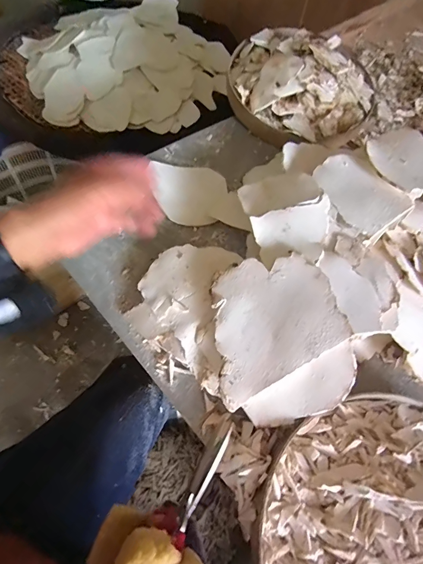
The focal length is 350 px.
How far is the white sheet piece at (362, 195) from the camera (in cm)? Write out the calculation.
Opposite edges: (317, 167), (394, 221)
Physical span ≈ 14.4 cm
Span in the image = √((394 - 317)² + (221 - 167)²) = 94 px
Distance = focal length × physical span / span in the image = 350 × 14.4 / 94 = 53.6 cm
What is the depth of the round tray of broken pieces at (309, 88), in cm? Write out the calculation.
Opposite edges: (227, 89), (374, 90)
Physical span ≈ 29.8 cm
Span in the image = √((374 - 227)² + (90 - 89)²) = 147 px
Distance = focal length × physical span / span in the image = 350 × 29.8 / 147 = 71.0 cm
